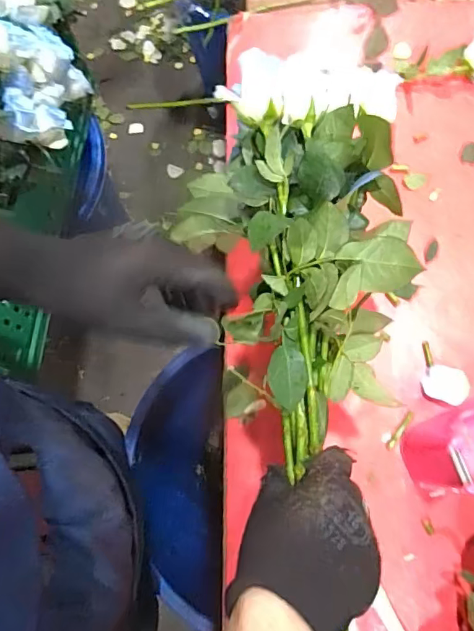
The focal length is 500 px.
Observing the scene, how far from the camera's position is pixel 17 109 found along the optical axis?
58.0 centimetres

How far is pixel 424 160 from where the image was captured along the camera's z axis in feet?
1.915

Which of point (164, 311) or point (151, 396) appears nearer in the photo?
point (164, 311)

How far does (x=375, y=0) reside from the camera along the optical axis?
629 mm

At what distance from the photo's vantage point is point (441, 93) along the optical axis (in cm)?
60.4

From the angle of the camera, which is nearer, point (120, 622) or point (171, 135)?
point (120, 622)

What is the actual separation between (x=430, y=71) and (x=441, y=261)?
9.82 inches

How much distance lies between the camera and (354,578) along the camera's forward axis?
319mm

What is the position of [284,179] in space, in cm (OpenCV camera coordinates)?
(3.8, -10.8, 37.8)

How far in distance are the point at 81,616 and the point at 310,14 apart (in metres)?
0.712

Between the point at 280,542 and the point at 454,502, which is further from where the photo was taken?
the point at 454,502

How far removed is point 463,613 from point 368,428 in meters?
0.190

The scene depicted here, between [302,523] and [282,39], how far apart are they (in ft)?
2.005

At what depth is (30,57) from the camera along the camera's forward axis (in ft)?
1.921

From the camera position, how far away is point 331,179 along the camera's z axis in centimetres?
35.6

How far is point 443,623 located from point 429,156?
501 mm

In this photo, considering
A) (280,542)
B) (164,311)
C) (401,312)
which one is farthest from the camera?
(401,312)

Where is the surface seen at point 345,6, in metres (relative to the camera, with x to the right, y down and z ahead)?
(0.150, -0.425, 0.637)

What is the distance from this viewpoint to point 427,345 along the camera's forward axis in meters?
0.541

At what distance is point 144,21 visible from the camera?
158.1 centimetres

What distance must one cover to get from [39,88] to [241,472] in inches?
20.44

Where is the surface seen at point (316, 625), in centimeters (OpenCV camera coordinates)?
(4.7, 17.7, 30.0)

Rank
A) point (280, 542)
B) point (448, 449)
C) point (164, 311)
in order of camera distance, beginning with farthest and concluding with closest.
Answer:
point (448, 449), point (164, 311), point (280, 542)
